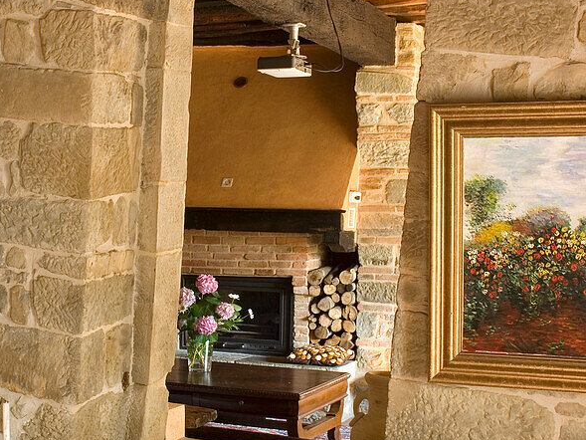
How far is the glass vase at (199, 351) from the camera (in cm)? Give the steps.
Endpoints: (205, 335), (205, 372)
Real size ≈ 22.1 cm
Size in pixels = 372 − 335 = 37 px
Focal length ≈ 980 px
Depth = focal length × real size ÷ size in pixels = 980 × 22.1 ÷ 37 = 585.4 cm
